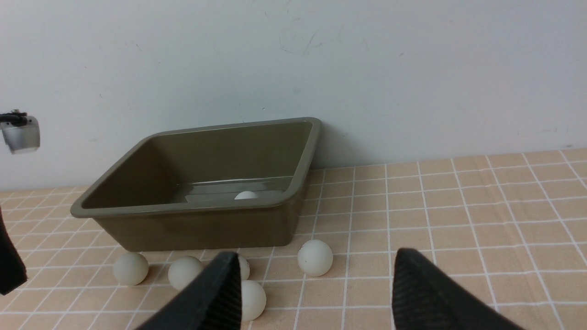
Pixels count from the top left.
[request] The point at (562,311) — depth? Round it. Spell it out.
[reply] thirty-seven centimetres
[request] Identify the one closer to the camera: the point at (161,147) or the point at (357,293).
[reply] the point at (357,293)
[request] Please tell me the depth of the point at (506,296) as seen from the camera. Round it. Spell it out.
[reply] forty centimetres
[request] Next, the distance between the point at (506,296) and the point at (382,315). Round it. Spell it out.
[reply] twelve centimetres
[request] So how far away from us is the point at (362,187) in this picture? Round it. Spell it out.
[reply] sixty-one centimetres
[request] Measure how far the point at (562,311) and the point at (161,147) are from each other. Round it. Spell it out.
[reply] fifty-nine centimetres
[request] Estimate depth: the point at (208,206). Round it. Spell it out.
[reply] forty-seven centimetres
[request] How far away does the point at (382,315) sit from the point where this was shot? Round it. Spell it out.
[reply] forty-one centimetres
